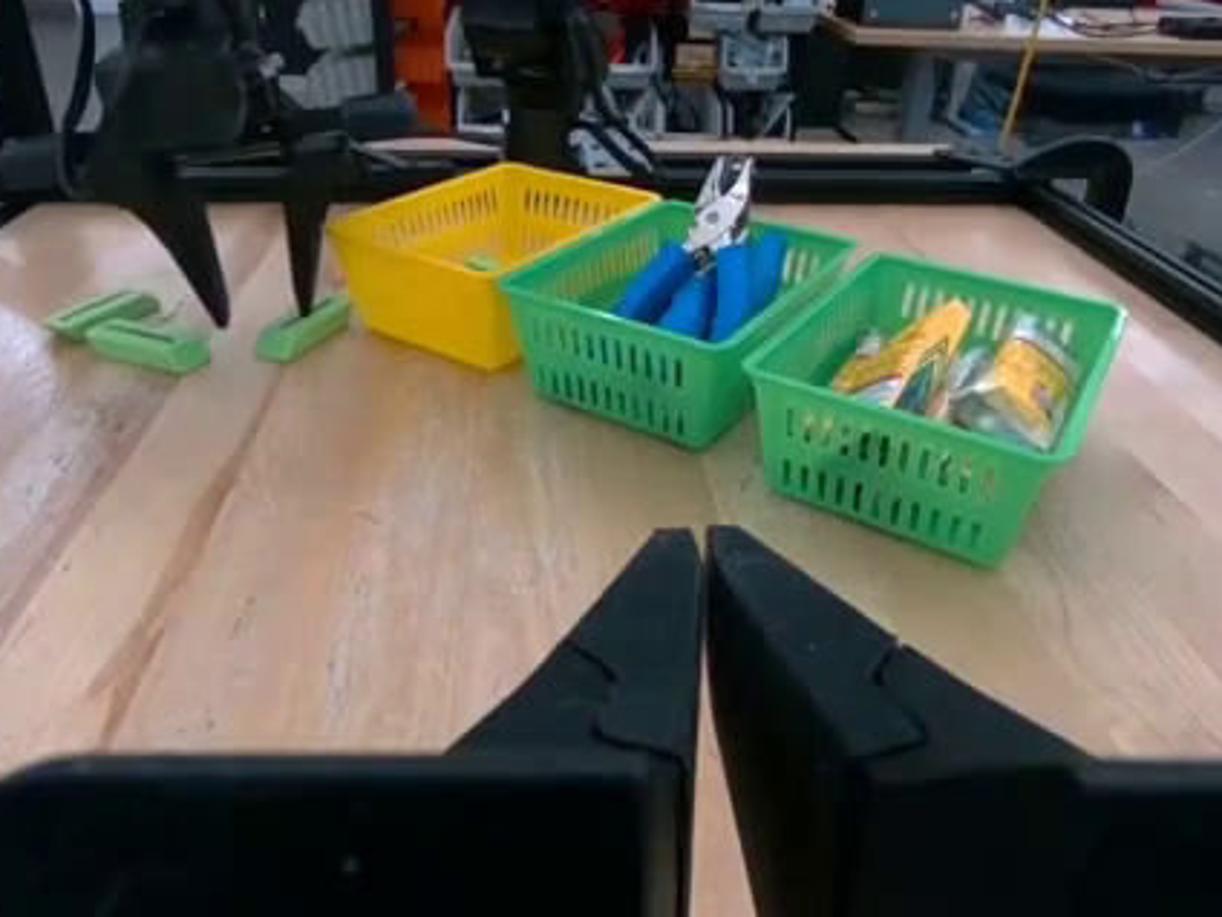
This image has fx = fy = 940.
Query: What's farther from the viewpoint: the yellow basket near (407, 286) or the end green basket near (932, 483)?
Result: the yellow basket
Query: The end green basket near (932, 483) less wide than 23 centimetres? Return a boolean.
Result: true
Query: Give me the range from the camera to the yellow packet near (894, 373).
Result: 34.7 centimetres
